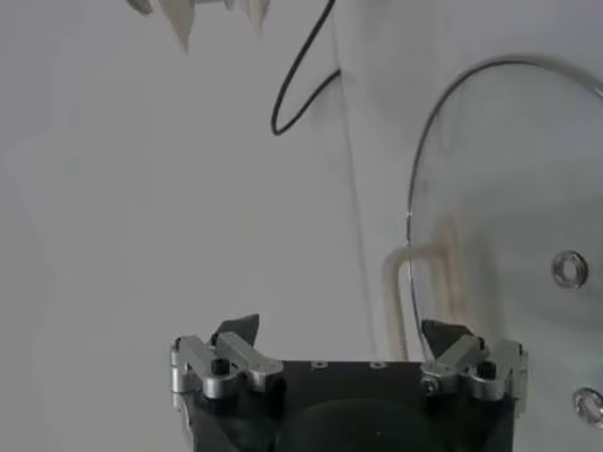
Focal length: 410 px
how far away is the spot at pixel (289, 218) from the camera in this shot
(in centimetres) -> ~59.5 centimetres
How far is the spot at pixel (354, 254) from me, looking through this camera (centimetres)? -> ~59.7 centimetres
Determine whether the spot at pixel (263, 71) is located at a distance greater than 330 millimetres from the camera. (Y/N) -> Y
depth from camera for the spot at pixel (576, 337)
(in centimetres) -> ~18.4 centimetres
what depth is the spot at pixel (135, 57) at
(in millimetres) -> ~588 millimetres
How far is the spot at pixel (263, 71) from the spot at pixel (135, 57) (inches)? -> ~7.1 inches
